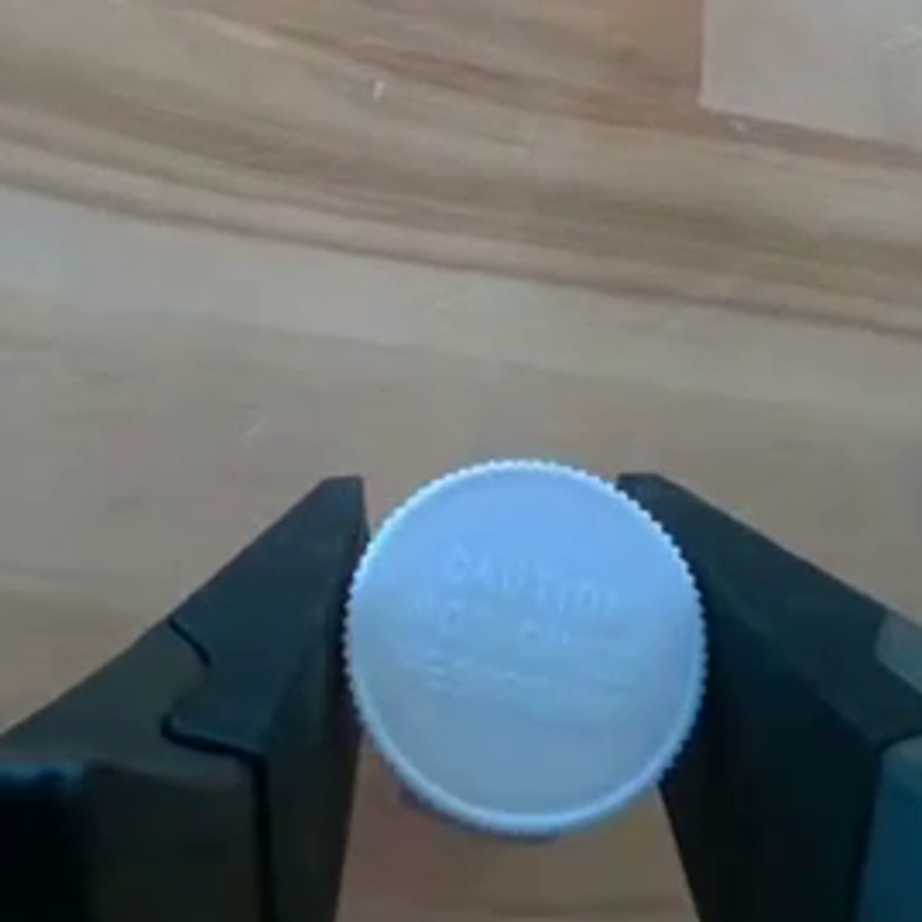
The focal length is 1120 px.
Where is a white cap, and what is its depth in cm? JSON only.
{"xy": [526, 646], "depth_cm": 7.8}
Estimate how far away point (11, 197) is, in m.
0.146
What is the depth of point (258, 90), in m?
0.157
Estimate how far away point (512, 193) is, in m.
0.160
